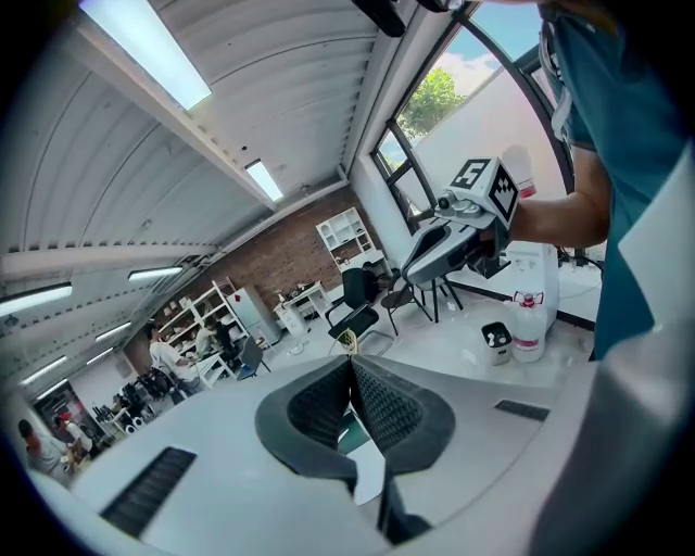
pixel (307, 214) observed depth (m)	4.2
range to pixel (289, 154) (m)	2.3
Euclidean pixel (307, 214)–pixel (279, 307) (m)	2.5
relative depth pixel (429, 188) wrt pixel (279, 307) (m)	-1.5
